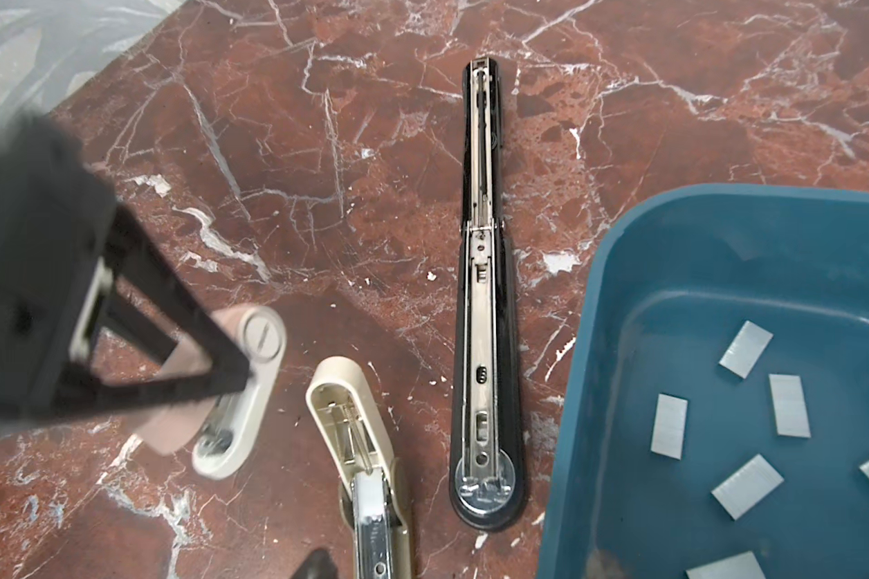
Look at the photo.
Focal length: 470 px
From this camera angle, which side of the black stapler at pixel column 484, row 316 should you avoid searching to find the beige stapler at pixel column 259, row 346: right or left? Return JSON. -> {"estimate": "right"}
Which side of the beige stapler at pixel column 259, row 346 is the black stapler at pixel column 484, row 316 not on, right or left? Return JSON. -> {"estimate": "left"}
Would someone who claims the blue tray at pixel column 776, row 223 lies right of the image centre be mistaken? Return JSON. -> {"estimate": "no"}
